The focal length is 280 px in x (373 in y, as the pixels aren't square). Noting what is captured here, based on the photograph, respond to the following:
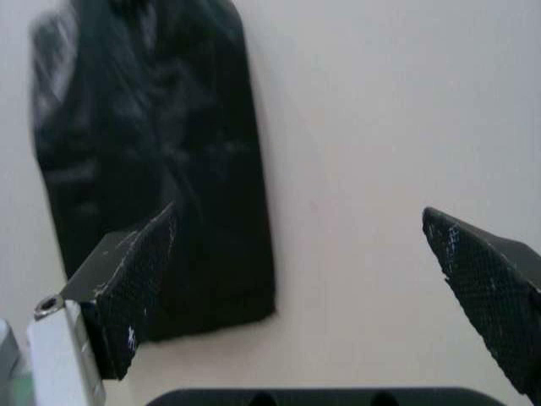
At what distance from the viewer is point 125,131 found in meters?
0.40

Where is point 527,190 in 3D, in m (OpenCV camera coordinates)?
(0.361, -0.013, 0.368)

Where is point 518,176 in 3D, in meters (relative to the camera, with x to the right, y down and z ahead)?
(0.347, -0.028, 0.368)

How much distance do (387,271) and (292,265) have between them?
14.3 cm

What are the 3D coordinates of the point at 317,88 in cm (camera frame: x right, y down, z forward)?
(7.3, -12.3, 38.9)

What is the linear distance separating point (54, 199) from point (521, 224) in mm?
680

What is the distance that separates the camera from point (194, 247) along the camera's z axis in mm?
403

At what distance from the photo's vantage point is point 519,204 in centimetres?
37.2

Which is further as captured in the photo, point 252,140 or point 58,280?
point 58,280

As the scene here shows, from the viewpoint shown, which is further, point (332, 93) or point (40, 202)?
point (40, 202)

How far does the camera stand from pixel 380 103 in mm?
379

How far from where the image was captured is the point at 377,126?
384mm

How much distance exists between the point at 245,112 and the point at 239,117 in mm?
10

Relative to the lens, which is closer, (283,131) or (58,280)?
(283,131)

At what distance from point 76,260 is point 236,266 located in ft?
0.83

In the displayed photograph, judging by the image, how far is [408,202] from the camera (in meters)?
0.39

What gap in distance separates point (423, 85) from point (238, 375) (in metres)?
0.45

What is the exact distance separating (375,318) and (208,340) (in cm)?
28.0

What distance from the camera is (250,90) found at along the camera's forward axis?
1.272 ft

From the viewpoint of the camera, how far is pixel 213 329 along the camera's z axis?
454 mm

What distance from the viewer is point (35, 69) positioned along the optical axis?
1.327 feet
